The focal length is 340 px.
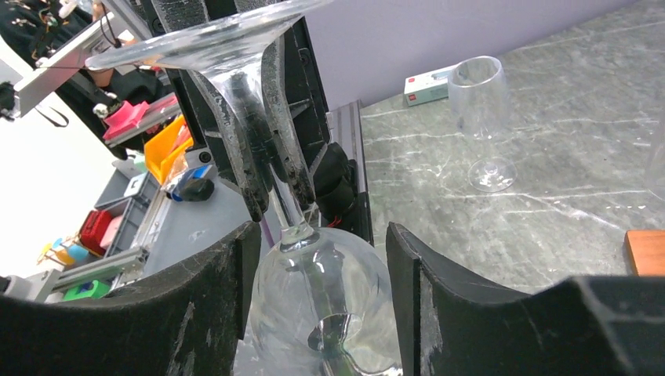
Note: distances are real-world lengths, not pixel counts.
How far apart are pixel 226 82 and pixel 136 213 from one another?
267.2 centimetres

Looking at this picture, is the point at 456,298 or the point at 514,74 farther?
the point at 514,74

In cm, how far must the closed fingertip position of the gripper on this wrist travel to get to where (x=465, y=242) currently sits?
34.9

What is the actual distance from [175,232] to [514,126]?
2.303 feet

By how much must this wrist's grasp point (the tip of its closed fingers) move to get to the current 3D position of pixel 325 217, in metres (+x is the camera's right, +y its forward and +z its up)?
(-0.017, 0.413, -0.032)

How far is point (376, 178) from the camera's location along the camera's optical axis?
0.594 meters

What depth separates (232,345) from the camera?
0.104 m

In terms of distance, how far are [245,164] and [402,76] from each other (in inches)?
26.98

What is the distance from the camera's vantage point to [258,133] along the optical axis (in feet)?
0.356

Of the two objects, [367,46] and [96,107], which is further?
[96,107]

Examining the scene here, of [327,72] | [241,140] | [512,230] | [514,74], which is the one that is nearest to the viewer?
[241,140]

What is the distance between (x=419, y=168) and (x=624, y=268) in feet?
0.966

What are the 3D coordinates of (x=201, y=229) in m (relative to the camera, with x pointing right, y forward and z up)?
(-0.289, 0.713, -0.090)

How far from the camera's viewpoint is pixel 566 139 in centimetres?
48.3

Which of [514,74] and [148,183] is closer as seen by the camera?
[514,74]

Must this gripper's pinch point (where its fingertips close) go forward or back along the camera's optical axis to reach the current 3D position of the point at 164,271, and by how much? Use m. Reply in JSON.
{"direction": "back", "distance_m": 0.058}

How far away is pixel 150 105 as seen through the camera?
4.365 feet

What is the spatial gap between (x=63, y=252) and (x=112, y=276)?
1.748m

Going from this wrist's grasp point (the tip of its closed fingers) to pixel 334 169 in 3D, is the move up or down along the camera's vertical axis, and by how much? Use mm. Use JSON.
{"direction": "up", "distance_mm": 42}

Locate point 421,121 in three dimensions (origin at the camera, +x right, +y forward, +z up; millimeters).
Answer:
(156, 641, 122)

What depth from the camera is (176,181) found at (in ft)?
2.633

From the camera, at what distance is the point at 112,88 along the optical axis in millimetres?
1299

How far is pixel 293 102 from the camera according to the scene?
0.167 meters

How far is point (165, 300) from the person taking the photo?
0.215 feet

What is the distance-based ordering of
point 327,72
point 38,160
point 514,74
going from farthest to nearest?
point 38,160 > point 327,72 > point 514,74

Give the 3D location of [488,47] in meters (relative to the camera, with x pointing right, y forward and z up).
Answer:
(0.301, 0.681, 0.280)

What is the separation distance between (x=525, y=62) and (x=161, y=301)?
720 millimetres
